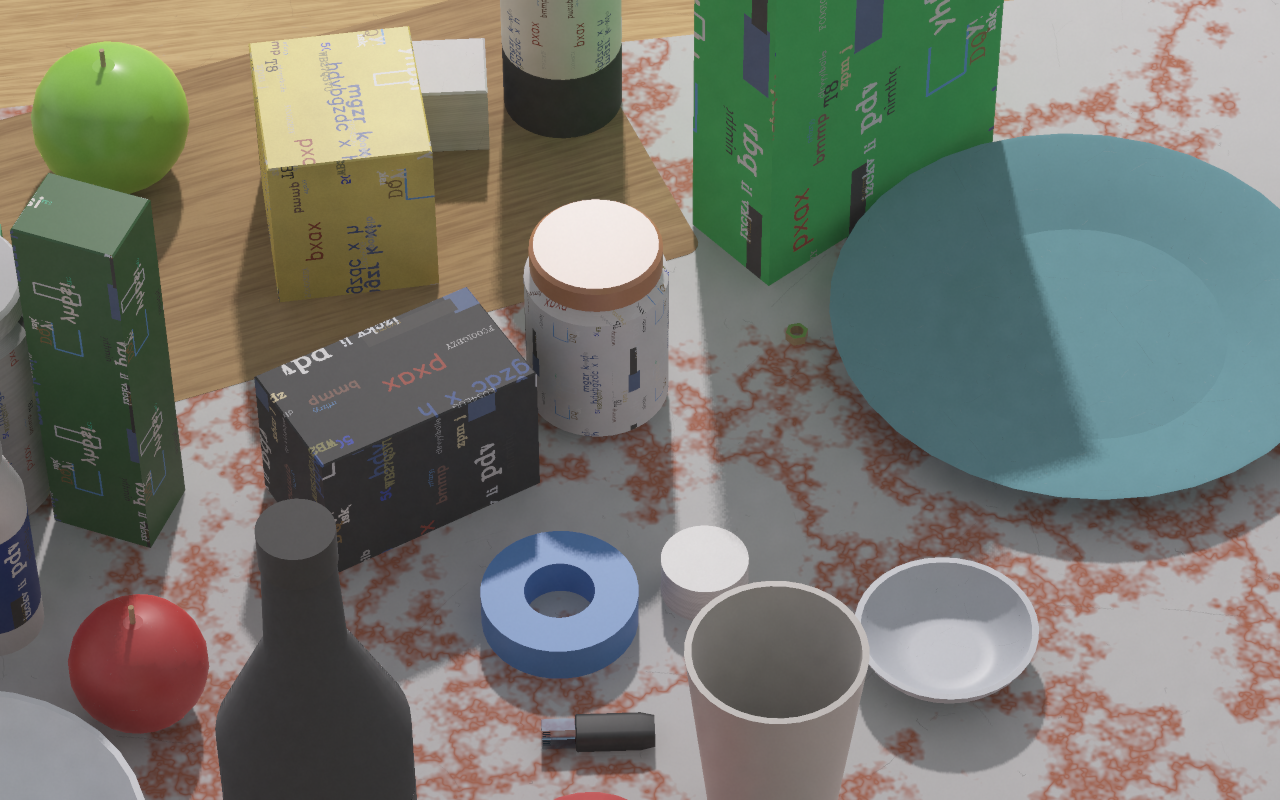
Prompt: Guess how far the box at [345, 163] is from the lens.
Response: approx. 2.02 meters

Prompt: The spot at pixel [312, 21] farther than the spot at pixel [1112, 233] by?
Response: approx. 1.26 meters

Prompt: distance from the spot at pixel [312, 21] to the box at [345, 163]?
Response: approx. 1.36 meters

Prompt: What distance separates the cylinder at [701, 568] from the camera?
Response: approx. 1.94 meters

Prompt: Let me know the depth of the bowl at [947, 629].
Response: approx. 1.94 meters

